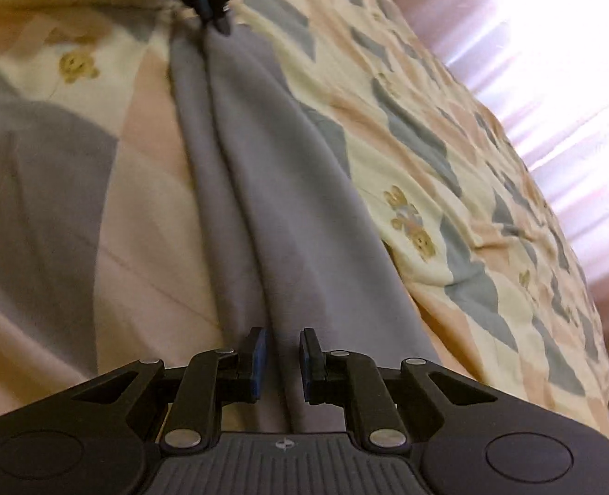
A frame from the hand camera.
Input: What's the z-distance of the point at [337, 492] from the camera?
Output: The z-distance from the camera to the point at [337, 492] is 4.3 centimetres.
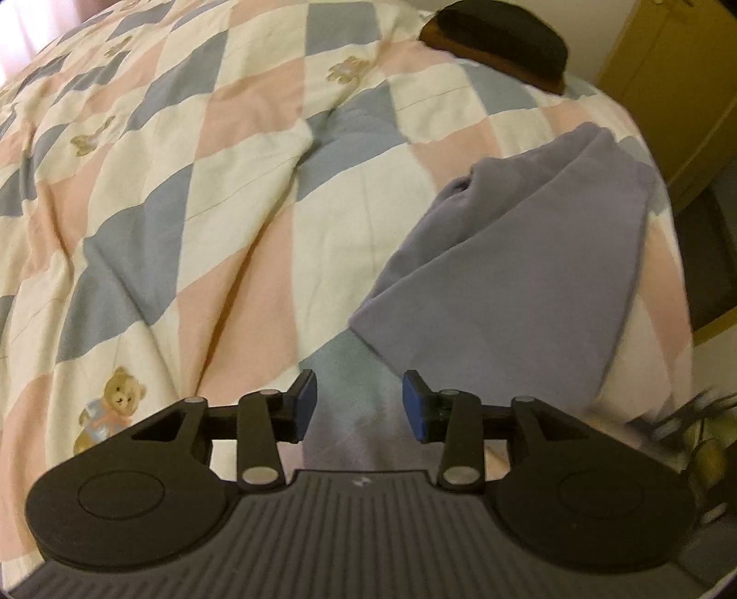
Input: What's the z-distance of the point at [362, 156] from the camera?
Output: The z-distance from the camera to the point at [362, 156] is 31.4 centimetres.
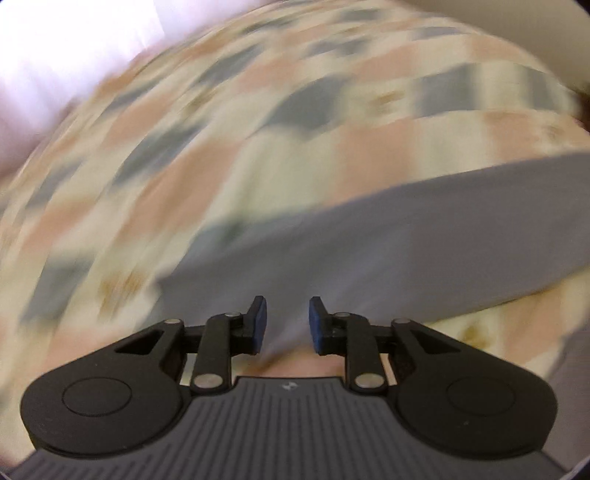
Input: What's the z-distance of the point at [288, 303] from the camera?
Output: The z-distance from the camera to the point at [288, 303] is 23.4 centimetres.
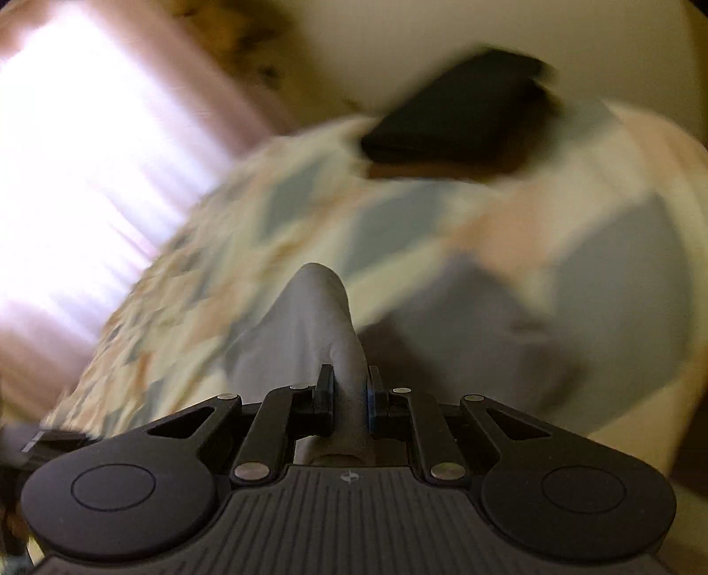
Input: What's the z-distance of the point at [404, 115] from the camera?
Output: The z-distance from the camera to the point at [404, 115] is 36.7 centimetres.
